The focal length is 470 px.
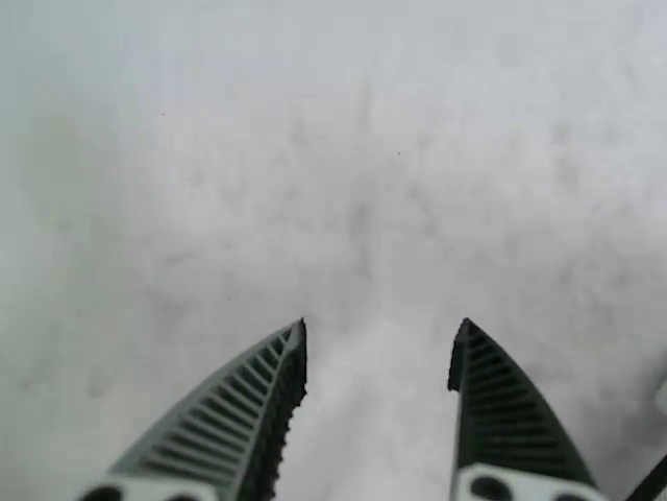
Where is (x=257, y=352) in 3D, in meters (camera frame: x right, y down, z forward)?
(-0.016, 0.026, 0.114)

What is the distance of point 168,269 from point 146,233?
0.045 ft

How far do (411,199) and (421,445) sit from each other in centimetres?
7.4

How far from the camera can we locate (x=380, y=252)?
14.6 cm

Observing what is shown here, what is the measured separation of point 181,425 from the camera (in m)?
0.09

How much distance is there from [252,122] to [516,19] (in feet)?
0.28

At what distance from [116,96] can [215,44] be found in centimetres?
3.6

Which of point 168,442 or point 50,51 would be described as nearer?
point 168,442

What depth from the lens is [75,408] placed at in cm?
15.1

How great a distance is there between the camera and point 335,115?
0.488 ft

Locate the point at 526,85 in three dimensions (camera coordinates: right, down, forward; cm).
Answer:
(6.2, -4.8, 14.5)

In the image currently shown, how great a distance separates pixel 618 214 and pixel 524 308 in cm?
3.9

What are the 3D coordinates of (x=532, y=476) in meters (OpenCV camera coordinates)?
(0.034, 0.038, 0.078)

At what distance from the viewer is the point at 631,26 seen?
14.3 centimetres

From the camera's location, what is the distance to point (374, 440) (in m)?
0.14

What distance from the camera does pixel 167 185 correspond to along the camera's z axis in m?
0.15

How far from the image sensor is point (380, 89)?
0.15m

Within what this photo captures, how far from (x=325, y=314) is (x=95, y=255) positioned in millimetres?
77

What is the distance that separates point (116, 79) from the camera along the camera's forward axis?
0.15m
